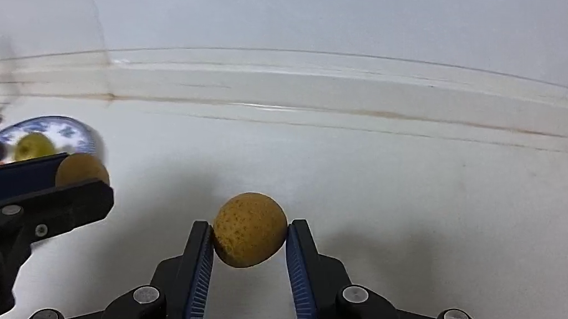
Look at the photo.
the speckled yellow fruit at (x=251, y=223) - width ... 0.026m.
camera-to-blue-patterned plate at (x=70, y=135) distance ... 0.356m.
